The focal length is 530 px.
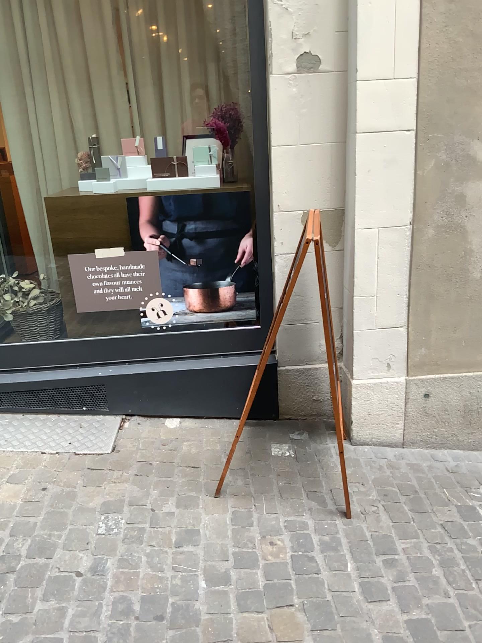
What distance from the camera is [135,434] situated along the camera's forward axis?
265cm

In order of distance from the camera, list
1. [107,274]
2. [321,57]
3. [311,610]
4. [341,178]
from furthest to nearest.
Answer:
[107,274]
[341,178]
[321,57]
[311,610]

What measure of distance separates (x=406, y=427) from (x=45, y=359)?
1.87 meters

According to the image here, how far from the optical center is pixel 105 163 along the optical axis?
2.89 m

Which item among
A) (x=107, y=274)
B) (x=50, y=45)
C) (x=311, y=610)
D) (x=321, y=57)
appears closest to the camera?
(x=311, y=610)

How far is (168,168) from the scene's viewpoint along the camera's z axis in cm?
282

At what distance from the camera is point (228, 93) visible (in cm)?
285

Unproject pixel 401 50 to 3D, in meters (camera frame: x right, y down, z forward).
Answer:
(0.66, -1.08, 2.18)

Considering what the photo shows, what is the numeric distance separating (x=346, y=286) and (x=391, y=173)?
0.53 m

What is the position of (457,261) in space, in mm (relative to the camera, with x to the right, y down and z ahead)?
(981, -241, 2414)

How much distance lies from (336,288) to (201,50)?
4.98 feet

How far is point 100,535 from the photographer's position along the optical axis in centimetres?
201

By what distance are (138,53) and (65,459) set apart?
213cm

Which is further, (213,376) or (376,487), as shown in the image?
(213,376)

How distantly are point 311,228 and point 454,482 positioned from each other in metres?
1.38

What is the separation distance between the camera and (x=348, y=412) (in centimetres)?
263

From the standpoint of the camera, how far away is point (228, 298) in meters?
2.72

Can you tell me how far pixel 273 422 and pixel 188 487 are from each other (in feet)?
2.28

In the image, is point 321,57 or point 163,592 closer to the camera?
point 163,592

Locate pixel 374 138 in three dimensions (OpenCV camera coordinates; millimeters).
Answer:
(570, -749, 2268)

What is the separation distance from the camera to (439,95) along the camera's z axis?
2.25 m

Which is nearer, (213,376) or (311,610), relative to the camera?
(311,610)

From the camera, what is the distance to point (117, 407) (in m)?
2.78
